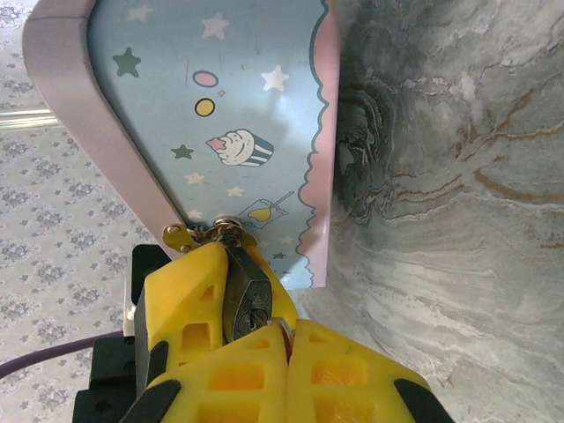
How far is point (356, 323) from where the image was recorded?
0.234 metres

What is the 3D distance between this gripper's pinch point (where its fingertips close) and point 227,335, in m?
0.034

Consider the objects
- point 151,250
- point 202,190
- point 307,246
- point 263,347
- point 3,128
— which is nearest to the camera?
point 263,347

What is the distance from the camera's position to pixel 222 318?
0.122 metres

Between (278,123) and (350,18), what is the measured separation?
11.2 cm

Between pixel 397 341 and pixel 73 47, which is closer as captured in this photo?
pixel 73 47

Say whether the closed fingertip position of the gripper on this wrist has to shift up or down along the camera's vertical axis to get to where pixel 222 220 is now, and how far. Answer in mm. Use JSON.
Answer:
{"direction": "up", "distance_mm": 32}

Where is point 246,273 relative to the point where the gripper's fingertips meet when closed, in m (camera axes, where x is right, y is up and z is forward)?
(-0.013, 0.015, 0.023)

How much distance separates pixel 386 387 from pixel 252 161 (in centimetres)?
7.4

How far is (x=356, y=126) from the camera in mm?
188

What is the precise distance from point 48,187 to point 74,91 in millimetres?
793

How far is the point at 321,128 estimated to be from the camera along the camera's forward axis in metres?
0.101

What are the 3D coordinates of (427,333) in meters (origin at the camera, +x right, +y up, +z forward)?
(0.064, -0.054, 0.151)

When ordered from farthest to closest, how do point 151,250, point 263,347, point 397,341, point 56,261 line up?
point 56,261, point 151,250, point 397,341, point 263,347

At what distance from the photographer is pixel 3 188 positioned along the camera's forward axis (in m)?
0.721

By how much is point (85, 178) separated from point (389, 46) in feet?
2.543

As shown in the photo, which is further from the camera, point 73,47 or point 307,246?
point 307,246

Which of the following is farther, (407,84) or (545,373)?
(407,84)

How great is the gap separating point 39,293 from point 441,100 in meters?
0.799

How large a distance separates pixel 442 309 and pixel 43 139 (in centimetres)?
88.9

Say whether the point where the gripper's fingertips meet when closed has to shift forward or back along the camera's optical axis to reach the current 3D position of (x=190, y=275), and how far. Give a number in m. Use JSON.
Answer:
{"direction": "forward", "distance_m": 0.029}

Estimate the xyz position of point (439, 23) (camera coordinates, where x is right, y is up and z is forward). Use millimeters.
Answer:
(53, 64, 115)

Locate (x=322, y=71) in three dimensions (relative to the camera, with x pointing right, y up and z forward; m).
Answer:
(0.010, 0.035, 0.085)

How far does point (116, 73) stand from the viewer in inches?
3.37

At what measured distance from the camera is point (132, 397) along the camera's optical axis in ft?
0.495

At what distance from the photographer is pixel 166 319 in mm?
114

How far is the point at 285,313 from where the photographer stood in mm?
129
